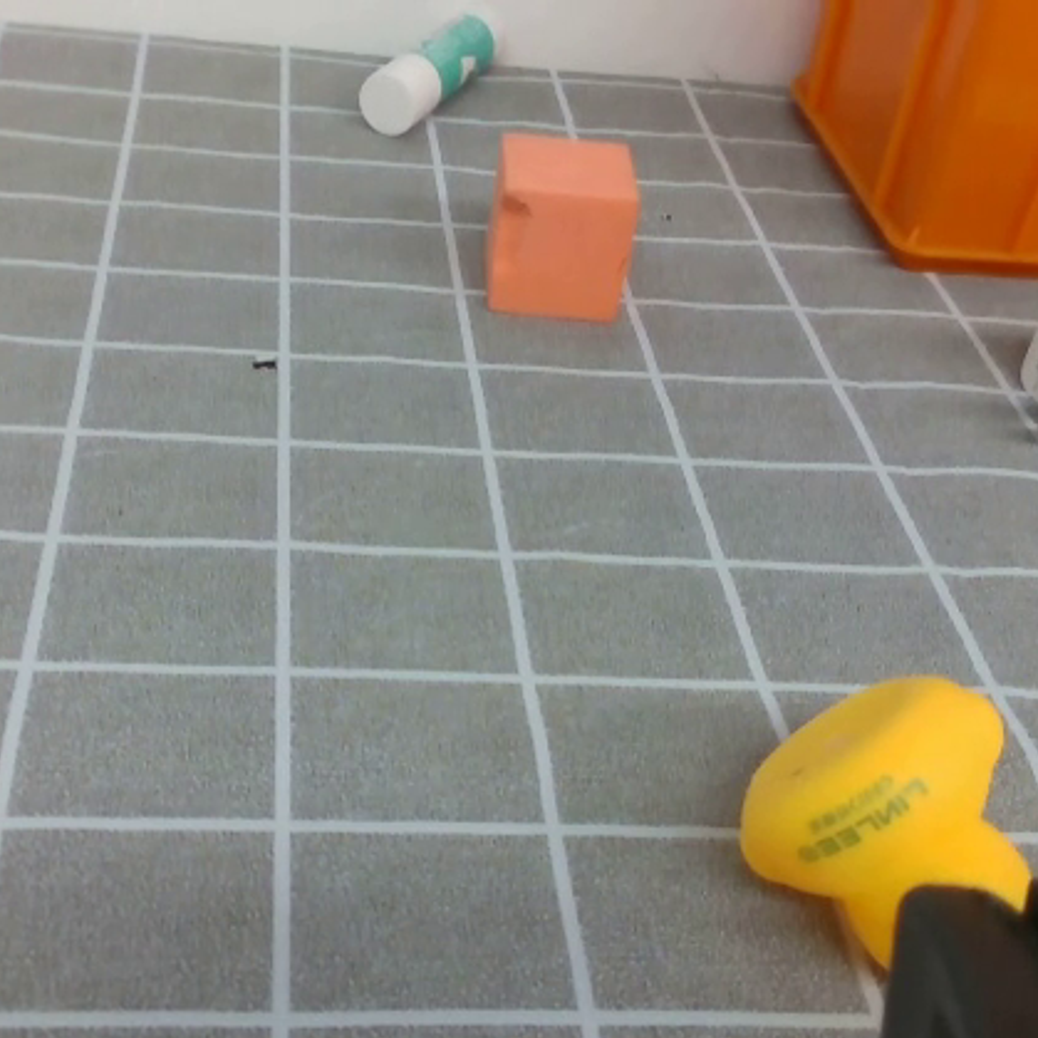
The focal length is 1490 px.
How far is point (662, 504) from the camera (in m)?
0.35
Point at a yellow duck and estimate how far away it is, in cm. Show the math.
Location: (873, 789)
Edge pixels: (763, 879), (991, 777)
Span in the image = √((991 - 763)² + (879 - 777)²) = 250 px
Real span ≈ 4.0 cm
Depth = focal length × real span / span in the image = 1490 × 4.0 / 250 = 23.8 cm
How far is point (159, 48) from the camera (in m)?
0.54
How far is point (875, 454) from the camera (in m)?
0.38
